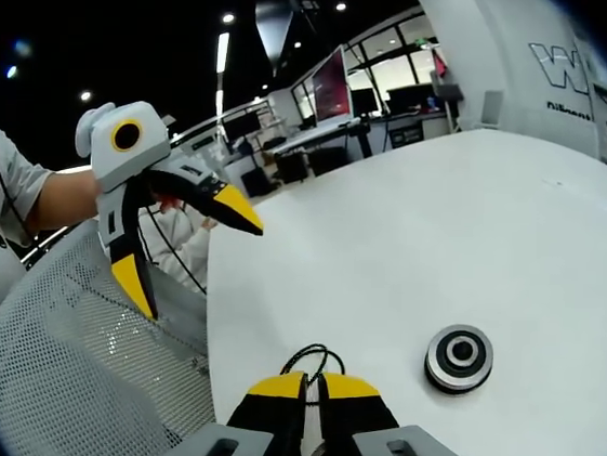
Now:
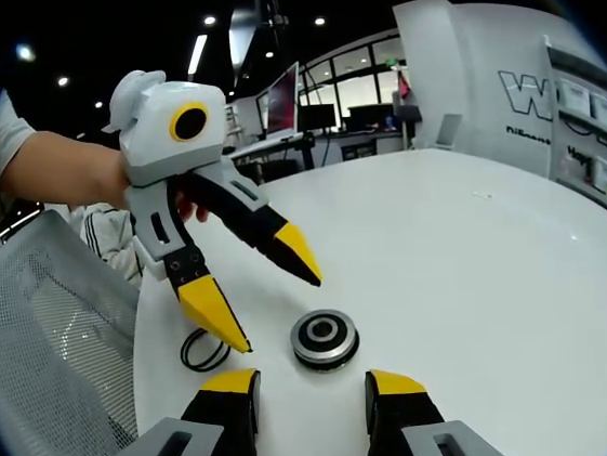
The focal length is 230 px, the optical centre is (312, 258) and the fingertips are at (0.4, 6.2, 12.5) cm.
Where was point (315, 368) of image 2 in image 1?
[447, 393]
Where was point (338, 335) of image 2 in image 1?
[477, 359]
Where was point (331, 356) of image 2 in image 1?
[468, 383]
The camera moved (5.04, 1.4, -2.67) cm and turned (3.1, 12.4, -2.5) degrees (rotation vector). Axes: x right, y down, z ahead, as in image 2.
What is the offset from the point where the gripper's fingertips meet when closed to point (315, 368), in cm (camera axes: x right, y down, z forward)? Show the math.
Same point in image 1: (447, 393)
Lens distortion: too large to triangulate
Depth ≈ 13.2 cm
Right of the camera ≈ 0.2 cm
Down from the camera ≈ 6.9 cm
Offset = (right, down, depth) − fingertips = (0.2, 6.9, 13.2) − (0.4, 6.2, 12.5) = (-0.2, 0.7, 0.7) cm
Between the fingers? maybe
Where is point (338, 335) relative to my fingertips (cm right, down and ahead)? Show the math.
Same point in image 1: (477, 359)
Lens distortion: too large to triangulate
Depth ≈ 13.5 cm
Right of the camera ≈ 1.5 cm
Down from the camera ≈ 4.7 cm
Offset = (right, down, depth) − fingertips = (1.5, 4.7, 13.5) − (0.4, 6.2, 12.5) = (1.1, -1.5, 1.0) cm
Between the fingers? maybe
